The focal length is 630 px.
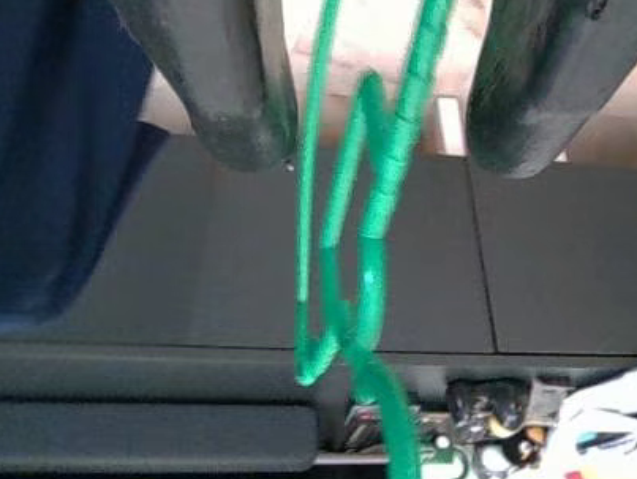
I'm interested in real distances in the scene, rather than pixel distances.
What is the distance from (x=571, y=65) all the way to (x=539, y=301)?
0.841 m

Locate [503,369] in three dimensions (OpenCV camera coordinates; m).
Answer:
(0.238, 0.166, 0.803)

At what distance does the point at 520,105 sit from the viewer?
7.7 cm

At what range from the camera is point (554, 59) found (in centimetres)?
6.6

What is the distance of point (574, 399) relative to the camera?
0.828m

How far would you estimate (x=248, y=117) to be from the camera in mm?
82

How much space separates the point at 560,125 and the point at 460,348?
768 millimetres

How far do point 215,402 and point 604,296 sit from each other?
0.563m

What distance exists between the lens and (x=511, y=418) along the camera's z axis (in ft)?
2.736

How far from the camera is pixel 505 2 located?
0.078m

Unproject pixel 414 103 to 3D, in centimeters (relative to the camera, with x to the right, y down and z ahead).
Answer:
(1.4, -2.0, 9.1)

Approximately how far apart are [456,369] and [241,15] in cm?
78.0

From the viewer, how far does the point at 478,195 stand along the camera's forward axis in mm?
942

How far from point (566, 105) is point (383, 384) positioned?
5.8 cm

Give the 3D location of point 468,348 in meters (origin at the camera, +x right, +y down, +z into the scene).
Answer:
(0.195, 0.141, 0.813)

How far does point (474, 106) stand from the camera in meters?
0.093

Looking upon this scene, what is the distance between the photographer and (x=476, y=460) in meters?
1.023

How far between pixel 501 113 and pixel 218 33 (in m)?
0.039
